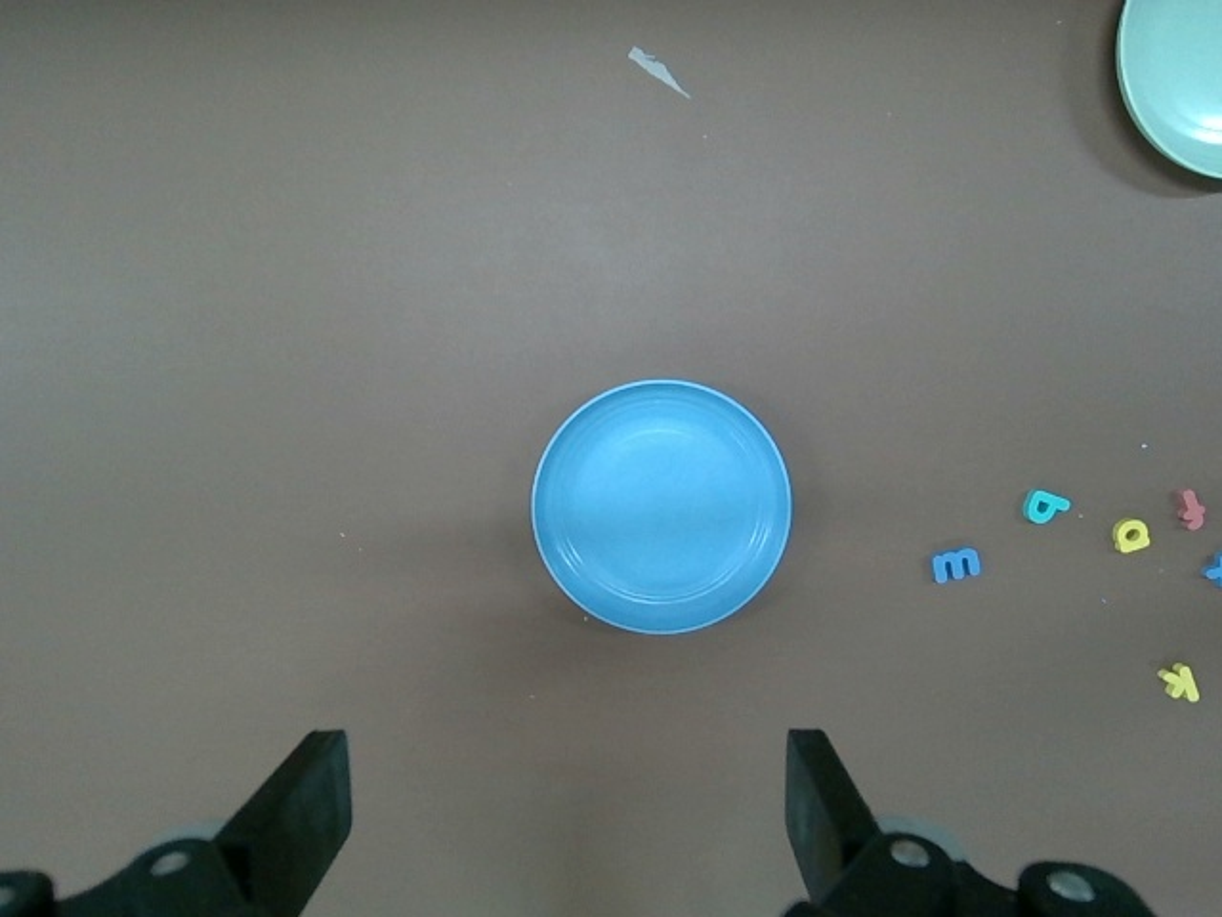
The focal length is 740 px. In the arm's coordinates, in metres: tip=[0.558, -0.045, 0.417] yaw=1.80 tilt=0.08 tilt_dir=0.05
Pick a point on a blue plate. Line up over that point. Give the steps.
Blue plate: pixel (659, 505)
Spot straight below the gripper: (611, 455)
Offset right in the picture ~ 0.037 m
Offset up in the picture ~ -0.039 m
Picture right, in the arm's axes = (cos(yaw), sin(yaw)) = (cos(1.80), sin(1.80)) = (-0.227, 0.974)
Picture up, in the arm's axes = (-sin(yaw), cos(yaw)) = (-0.974, -0.227)
Move = offset right * picture right + offset up * picture up = 0.037 * (-0.227, 0.974) + (-0.039) * (-0.974, -0.227) = (0.030, 0.045) m
Target = tip + move = (0.558, -0.045) + (0.030, 0.045) = (0.588, 0.000) m
Distance to move = sqrt(0.030**2 + 0.045**2) = 0.054 m
Lined up to begin with (within 0.02 m)? 0.054 >= 0.02, so no
